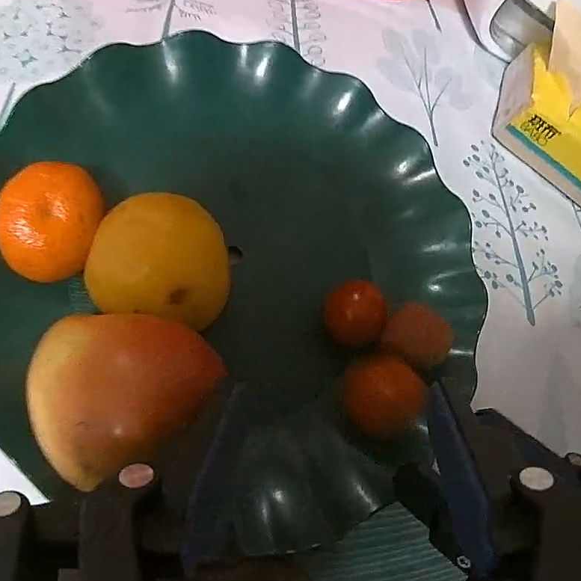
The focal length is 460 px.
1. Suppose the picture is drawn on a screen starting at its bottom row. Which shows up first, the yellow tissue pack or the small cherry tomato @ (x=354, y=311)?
The small cherry tomato.
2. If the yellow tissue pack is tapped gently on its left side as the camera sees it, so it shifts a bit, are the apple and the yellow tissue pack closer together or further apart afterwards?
Further apart.
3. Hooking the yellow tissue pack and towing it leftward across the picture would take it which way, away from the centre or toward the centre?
Toward the centre.
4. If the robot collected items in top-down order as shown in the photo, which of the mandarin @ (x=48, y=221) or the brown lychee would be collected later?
The brown lychee.
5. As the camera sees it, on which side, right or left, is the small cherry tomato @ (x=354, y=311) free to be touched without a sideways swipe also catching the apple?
Right.
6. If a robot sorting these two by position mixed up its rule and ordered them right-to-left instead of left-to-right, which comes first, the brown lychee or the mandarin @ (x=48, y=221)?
The brown lychee.
